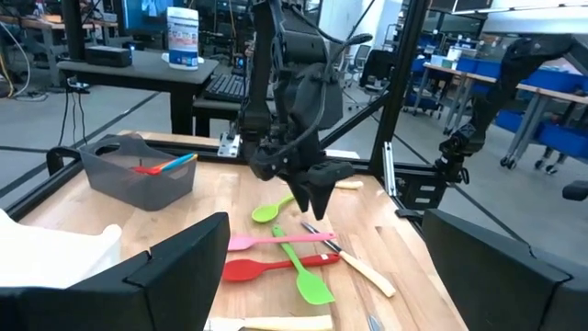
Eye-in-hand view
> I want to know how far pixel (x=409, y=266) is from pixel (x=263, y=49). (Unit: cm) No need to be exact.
Estimated: 52 cm.
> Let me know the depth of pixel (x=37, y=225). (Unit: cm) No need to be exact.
That's 47 cm.
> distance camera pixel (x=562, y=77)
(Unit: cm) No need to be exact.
It's 300 cm away.
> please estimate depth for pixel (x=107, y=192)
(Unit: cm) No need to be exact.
Around 57 cm.
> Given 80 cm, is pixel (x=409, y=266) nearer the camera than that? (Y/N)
Y
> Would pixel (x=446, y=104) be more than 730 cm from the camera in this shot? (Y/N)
N
